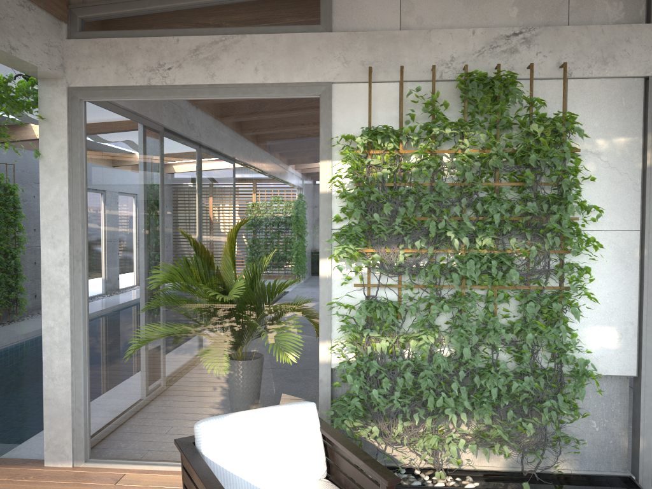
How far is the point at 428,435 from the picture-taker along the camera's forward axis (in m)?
3.61

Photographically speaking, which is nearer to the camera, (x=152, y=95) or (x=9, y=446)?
(x=152, y=95)

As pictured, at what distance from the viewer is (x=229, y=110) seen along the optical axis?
12.6 ft

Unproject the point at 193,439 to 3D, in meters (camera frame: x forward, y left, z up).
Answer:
(2.82, 0.66, -0.97)

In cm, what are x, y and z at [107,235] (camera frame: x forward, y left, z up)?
(394, 152, 6)

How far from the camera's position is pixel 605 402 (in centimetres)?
373

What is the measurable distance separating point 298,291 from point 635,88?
252cm

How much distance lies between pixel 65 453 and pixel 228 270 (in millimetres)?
1737

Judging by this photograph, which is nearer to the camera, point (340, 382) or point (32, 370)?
point (340, 382)

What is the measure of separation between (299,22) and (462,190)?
1568 mm

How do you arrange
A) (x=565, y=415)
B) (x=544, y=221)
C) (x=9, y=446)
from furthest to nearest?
1. (x=9, y=446)
2. (x=565, y=415)
3. (x=544, y=221)

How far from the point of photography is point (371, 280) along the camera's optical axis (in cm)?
377

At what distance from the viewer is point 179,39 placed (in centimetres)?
379

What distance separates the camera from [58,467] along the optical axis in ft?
13.1

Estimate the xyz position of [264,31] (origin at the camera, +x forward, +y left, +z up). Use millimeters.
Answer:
(3752, 408, 1415)

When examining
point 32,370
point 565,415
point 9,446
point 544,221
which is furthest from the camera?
point 32,370

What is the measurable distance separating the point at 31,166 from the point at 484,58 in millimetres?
9497

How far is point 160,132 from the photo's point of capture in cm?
388

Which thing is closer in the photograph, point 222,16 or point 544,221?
point 544,221

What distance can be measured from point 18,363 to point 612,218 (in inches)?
276

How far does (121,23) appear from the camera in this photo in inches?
153

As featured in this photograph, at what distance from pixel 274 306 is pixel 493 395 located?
153 centimetres

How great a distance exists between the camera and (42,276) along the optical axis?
3939 millimetres
